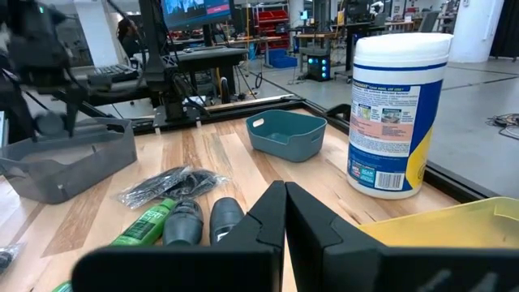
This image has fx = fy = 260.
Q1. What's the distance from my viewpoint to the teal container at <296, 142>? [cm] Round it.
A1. About 47 centimeters.

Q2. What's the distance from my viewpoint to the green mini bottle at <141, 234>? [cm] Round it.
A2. About 31 centimeters.

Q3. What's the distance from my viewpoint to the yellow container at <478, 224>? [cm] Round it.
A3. About 26 centimeters.

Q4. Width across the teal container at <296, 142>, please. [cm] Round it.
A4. About 16 centimeters.

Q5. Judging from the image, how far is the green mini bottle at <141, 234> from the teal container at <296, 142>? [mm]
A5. About 281 millimeters.

